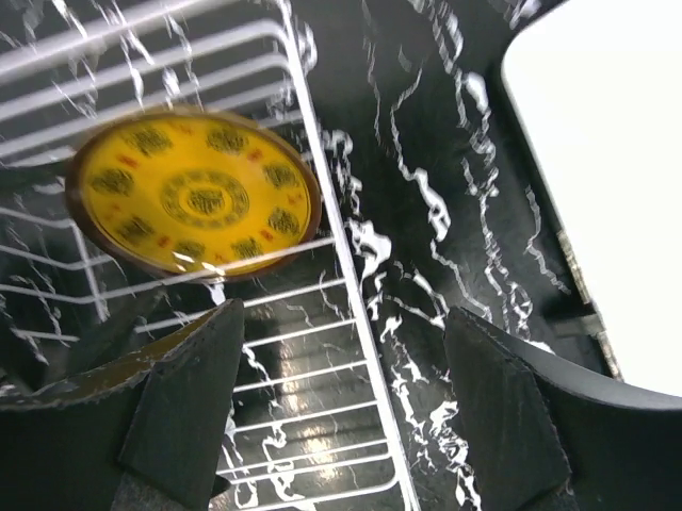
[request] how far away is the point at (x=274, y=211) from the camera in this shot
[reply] 28.6 cm.
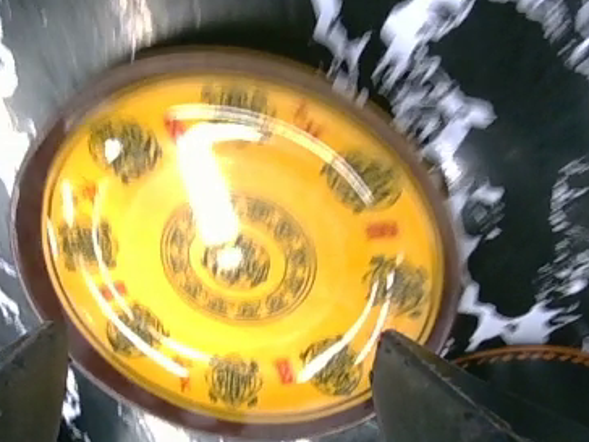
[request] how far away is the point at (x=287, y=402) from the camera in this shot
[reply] 24.3 cm.
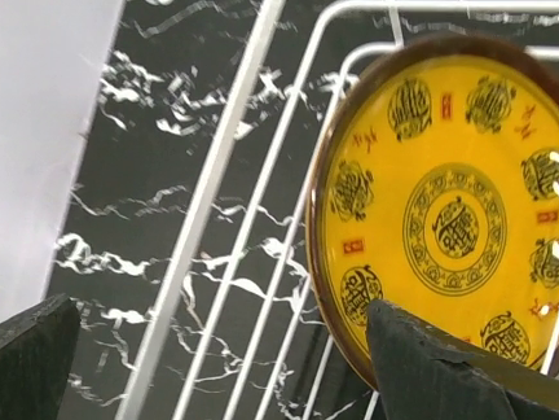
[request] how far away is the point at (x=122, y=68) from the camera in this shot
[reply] 40.1 cm.
